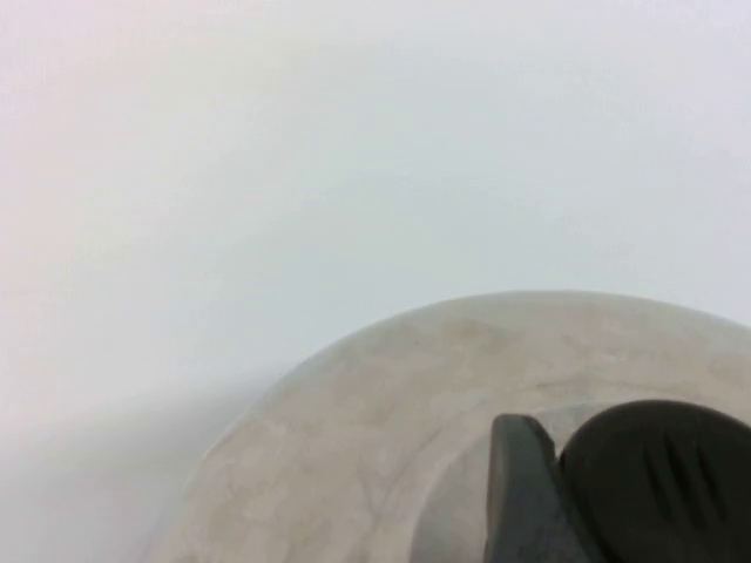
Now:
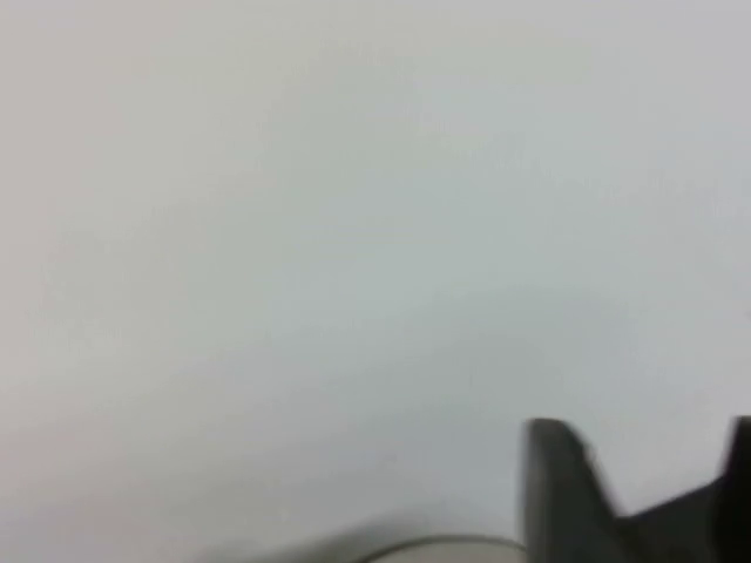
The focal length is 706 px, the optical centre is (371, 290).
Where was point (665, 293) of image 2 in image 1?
out of view
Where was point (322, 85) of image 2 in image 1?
out of view
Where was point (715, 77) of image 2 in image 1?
out of view
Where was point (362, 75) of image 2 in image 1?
out of view
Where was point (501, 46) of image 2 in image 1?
out of view
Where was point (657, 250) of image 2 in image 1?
out of view
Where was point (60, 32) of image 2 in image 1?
out of view
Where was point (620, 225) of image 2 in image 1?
out of view
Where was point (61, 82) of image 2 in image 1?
out of view
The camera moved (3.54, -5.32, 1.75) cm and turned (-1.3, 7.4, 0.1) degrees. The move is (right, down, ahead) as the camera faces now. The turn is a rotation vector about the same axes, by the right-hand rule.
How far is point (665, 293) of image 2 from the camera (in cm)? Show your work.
Match in image 1: out of view, so can't triangulate
Depth by eye ≈ 43.4 cm
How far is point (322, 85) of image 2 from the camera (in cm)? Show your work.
Match in image 1: out of view, so can't triangulate
Depth by eye ≈ 28.8 cm
